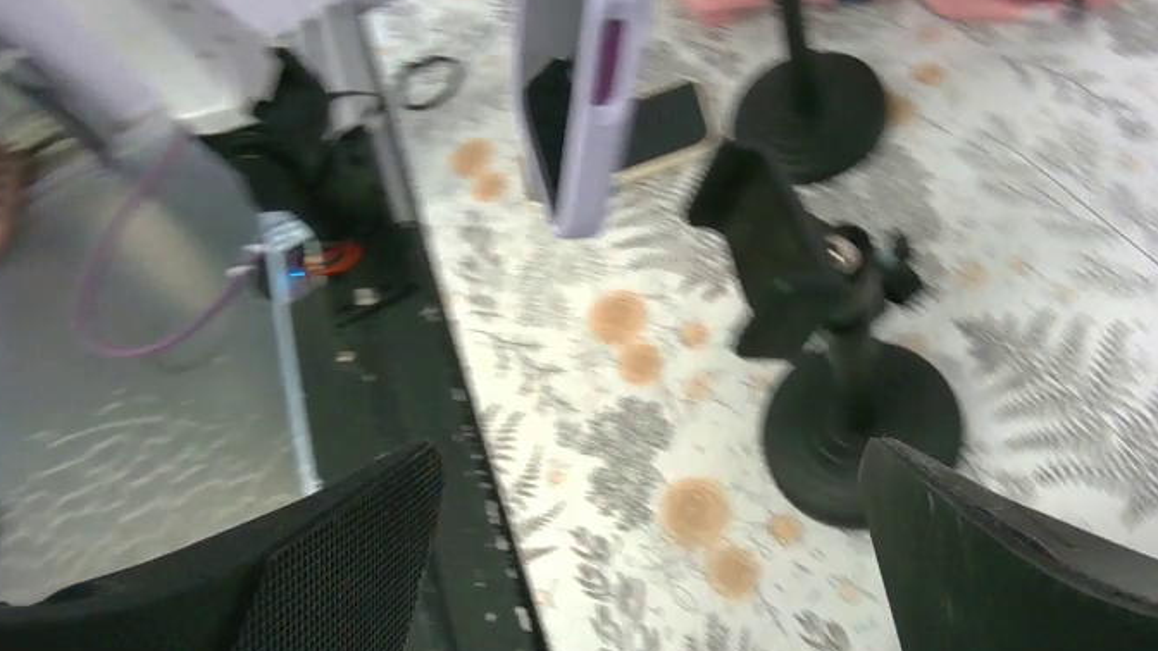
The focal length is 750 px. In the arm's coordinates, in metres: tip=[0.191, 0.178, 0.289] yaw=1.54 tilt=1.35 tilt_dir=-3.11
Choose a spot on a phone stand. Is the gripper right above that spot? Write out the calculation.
Phone stand: at (860, 391)
Going straight down, the gripper lands at: (810, 631)
Offset right in the image ≈ 0.042 m
Offset up in the image ≈ 0.106 m
Image right, in the arm's axes = (cos(yaw), sin(yaw)) = (cos(1.54), sin(1.54)) = (0.031, 1.000)
Image up, in the arm's axes = (-sin(yaw), cos(yaw)) = (-1.000, 0.031)
Move = offset right · image right + offset up · image up = 0.042 · (0.031, 1.000) + 0.106 · (-1.000, 0.031) = (-0.105, 0.045) m
Goal = tip + move = (0.191, 0.178) + (-0.105, 0.045) = (0.086, 0.223) m
Length of the move = √((-0.105)² + 0.045²) = 0.114 m
Lined up (within 0.02 m)? 0.114 ≥ 0.02, so no
